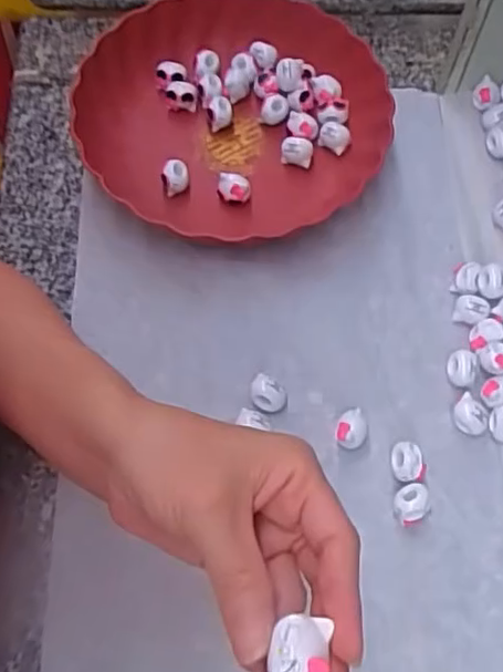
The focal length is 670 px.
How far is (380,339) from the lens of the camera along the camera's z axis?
491 millimetres

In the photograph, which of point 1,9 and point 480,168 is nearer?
point 480,168

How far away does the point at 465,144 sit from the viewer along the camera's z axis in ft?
1.79

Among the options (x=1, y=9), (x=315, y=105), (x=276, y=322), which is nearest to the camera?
(x=276, y=322)

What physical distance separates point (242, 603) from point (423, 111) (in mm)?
467

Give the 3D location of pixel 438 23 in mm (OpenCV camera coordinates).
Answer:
(178, -297, 623)

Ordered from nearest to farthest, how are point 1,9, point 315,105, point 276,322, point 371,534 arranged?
point 371,534
point 276,322
point 315,105
point 1,9

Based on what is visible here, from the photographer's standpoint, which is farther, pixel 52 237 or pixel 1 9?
pixel 1 9

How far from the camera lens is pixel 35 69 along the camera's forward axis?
58.7 cm

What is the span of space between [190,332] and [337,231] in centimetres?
13.9

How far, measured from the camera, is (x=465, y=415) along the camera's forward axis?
45.4 cm

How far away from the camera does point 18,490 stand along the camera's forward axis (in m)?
0.45

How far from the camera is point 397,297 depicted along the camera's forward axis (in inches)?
19.87

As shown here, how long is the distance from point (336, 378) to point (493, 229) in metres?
0.18

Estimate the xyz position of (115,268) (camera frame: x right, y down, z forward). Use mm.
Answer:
(-103, -51, 509)

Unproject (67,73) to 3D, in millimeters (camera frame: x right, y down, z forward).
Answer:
(-160, -228, 581)

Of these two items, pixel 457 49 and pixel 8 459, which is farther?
pixel 457 49

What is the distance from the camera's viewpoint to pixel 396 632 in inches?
16.32

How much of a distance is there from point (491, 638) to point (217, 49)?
0.50 m

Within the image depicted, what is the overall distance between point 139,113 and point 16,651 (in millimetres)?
407

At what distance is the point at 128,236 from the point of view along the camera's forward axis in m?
0.53

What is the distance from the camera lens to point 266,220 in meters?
0.53

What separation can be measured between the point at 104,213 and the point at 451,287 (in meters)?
0.28
